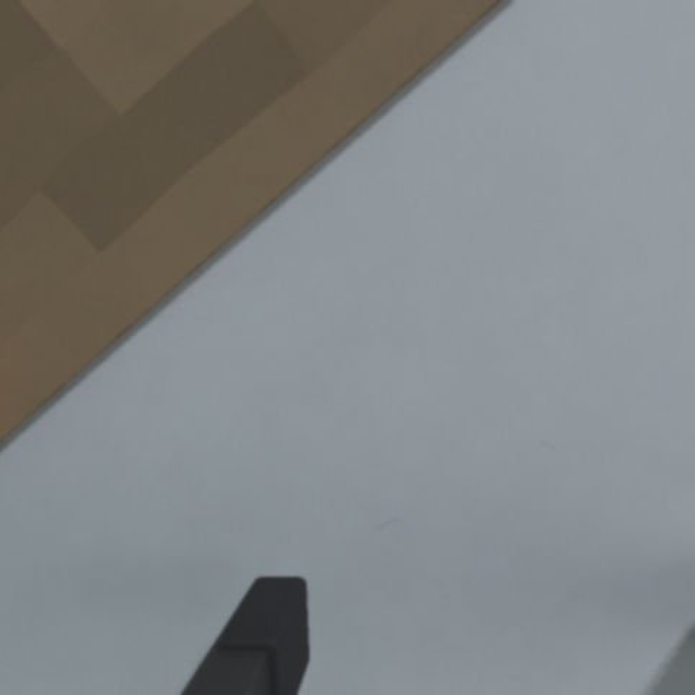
### In the picture from the camera on the wrist, what's the up/down difference between the spot at pixel x=474, y=385 and the gripper's direction line, in inches? A rough figure will do. Format: JSON Count down as positive.
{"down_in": -2}

### vertical offset of the spot at pixel x=655, y=142 from the tool axis in the gripper frame, in inches? A rough figure will do. Format: JSON Count down as positive.
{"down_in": -4}

### Tell me whether the hand should shift up or down, as the wrist camera sees it, to point at the spot at pixel x=642, y=517. Format: JSON
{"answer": "up"}

### Which direction and how far sideways to align the fingertips with the spot at pixel x=642, y=517, in inches? A rough figure will do. Format: JSON Count left as positive.
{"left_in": -1}

### In order to align with the spot at pixel x=655, y=142, should the arm translate left or right? Format: JSON
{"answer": "right"}

### Looking at the image, is the spot at pixel x=474, y=385 situated on the gripper's left or right? Format: JSON
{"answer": "left"}

